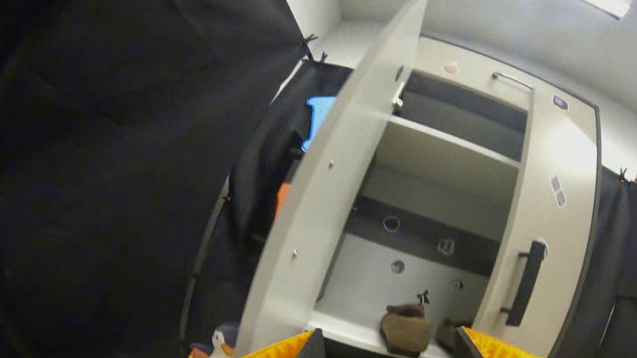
Question: Which is nearer in depth, point [244, 283] or point [383, 49]? Tell me briefly.
Answer: The nearer to the camera, of point [244, 283] and point [383, 49], is point [383, 49].

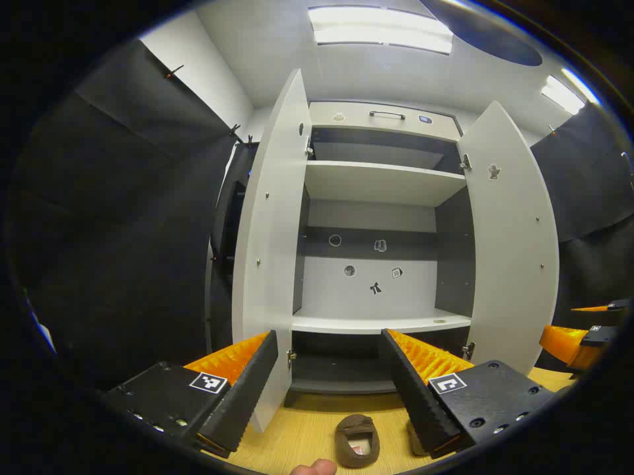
Question: Which is nearer in depth, point [210, 147] or point [393, 309]? Tell me briefly.
Answer: The nearer to the camera, of point [210, 147] and point [393, 309], is point [393, 309].

